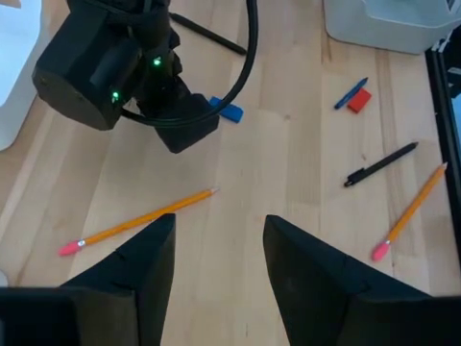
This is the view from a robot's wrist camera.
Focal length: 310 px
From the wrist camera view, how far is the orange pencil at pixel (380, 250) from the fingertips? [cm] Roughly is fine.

36 centimetres

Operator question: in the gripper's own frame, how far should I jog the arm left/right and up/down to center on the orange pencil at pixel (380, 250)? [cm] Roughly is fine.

22 centimetres right, then 16 centimetres down

